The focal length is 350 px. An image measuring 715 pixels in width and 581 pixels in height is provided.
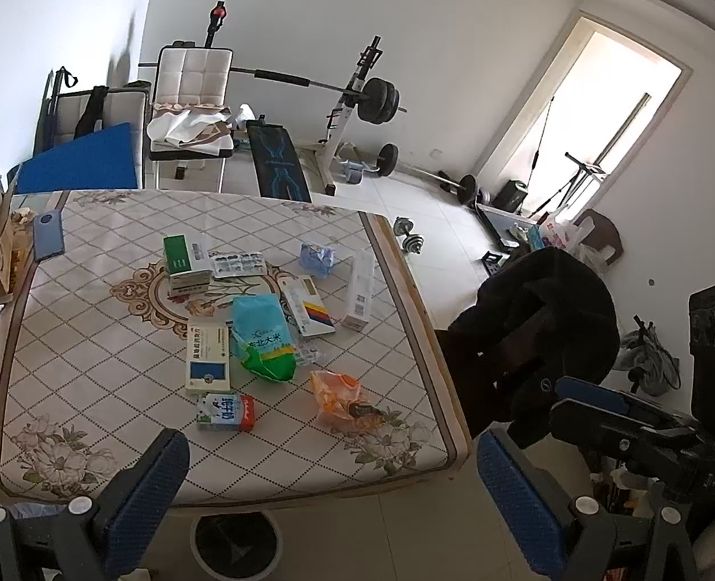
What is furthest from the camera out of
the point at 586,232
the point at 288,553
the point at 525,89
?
the point at 525,89

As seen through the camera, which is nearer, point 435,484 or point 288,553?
point 288,553

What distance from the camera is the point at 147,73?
70.92 inches

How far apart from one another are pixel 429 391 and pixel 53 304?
740 millimetres

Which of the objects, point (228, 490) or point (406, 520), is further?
point (406, 520)

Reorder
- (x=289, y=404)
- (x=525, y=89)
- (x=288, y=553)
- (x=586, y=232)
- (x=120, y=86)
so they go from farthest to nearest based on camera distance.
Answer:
1. (x=525, y=89)
2. (x=586, y=232)
3. (x=120, y=86)
4. (x=288, y=553)
5. (x=289, y=404)

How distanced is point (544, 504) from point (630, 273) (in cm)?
242.8

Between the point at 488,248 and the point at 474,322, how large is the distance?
1.817 metres

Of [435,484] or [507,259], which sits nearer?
[435,484]

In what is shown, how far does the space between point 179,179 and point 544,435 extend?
2375mm

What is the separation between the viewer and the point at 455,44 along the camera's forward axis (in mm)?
2167

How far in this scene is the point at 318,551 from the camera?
951 millimetres

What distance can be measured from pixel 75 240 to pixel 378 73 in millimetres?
2454

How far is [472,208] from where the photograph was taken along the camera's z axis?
127.11 inches

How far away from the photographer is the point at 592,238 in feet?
6.552

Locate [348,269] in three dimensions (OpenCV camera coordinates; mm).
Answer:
(-20, -46, 788)

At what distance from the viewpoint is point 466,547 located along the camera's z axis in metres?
1.133

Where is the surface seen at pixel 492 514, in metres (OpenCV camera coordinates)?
(0.647, 1.002, 1.280)

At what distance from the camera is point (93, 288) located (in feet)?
1.656

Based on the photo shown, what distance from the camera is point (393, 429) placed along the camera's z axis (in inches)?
22.42

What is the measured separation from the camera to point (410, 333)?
0.738 m

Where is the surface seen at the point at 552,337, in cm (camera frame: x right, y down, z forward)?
(61.5, 13.0, 97.0)

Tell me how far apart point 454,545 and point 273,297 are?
128.3cm
